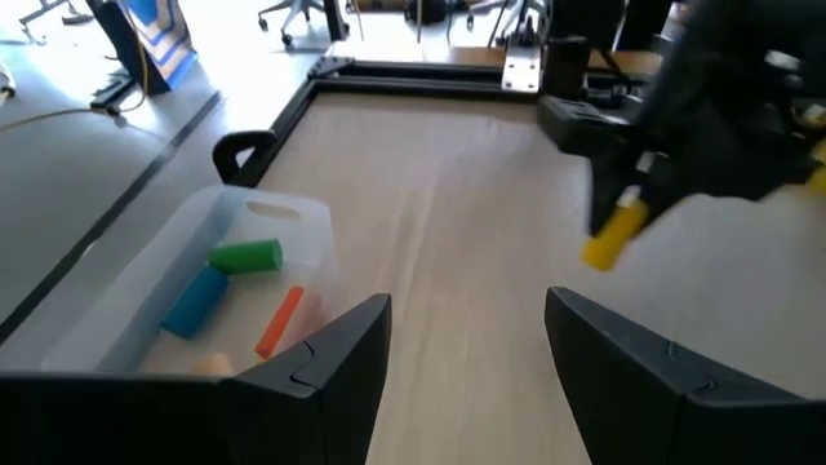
how far and which way, in camera directions (left/right, up/down, forward/back), is the blue block seen at <194, 308> from the green cylinder seen at <245, 257>?
1: left 3.4 cm / up 4.2 cm / back 2.6 cm
2: right 3.4 cm / up 4.2 cm / back 2.6 cm
3: right 3.4 cm / down 4.2 cm / back 2.6 cm
4: left 3.4 cm / down 4.2 cm / back 2.6 cm
=> 4
Does the blue block seen at <194, 308> measure less than 6 cm in width?
1: No
2: Yes
=> 2
